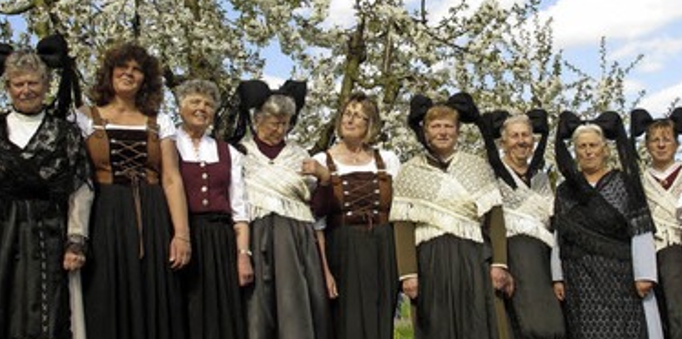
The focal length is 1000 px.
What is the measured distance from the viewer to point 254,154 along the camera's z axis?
17.7 ft

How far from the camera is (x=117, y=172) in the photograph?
15.8 feet

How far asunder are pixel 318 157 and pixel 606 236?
1.63 meters

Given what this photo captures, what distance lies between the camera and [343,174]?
5.46 m

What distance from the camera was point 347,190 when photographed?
5433 millimetres

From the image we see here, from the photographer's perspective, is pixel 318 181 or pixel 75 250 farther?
pixel 318 181

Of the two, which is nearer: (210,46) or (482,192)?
(482,192)

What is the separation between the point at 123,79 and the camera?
4.87 m

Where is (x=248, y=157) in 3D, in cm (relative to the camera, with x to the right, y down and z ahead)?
(-50, -6, 541)

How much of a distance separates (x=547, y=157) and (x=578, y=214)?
5.46m

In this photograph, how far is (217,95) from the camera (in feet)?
17.5

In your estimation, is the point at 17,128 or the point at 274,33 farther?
the point at 274,33

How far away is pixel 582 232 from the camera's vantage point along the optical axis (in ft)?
17.8

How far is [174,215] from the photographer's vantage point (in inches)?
192

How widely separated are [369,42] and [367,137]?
3.01 m

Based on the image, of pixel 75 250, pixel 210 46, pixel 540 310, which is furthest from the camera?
pixel 210 46

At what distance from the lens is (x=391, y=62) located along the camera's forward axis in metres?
8.47

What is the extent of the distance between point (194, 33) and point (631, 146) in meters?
2.98

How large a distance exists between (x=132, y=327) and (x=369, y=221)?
1.44 meters

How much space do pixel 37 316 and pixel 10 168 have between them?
66cm

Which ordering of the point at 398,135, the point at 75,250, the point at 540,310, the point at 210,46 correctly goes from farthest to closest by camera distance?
1. the point at 398,135
2. the point at 210,46
3. the point at 540,310
4. the point at 75,250

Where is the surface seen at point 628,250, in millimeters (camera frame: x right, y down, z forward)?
(1549, 438, 5379)

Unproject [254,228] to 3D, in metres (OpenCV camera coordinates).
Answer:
(-0.46, 0.31, 5.26)
